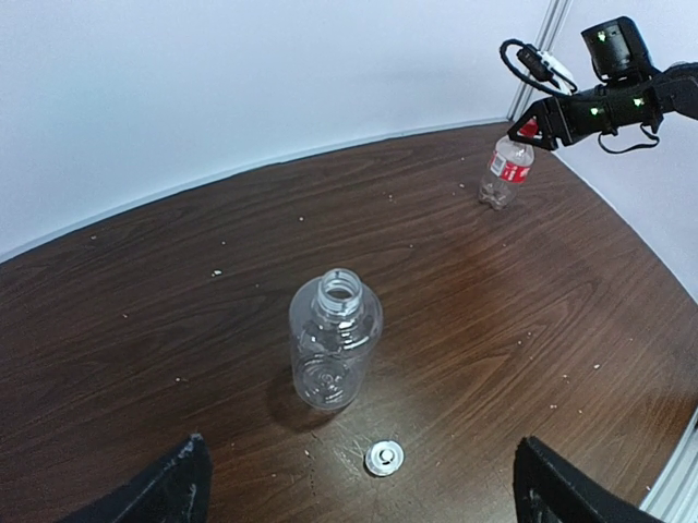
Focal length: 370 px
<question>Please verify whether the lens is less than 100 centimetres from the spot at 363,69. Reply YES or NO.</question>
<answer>YES</answer>
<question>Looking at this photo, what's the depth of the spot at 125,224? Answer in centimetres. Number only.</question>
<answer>45.3</answer>
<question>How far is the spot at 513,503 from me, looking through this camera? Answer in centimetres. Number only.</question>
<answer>29.9</answer>
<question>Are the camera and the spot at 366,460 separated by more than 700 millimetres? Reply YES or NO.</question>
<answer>NO</answer>
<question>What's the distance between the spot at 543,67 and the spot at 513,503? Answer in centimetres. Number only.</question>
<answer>50.6</answer>
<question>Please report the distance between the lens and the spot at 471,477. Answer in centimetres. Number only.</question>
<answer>31.5</answer>
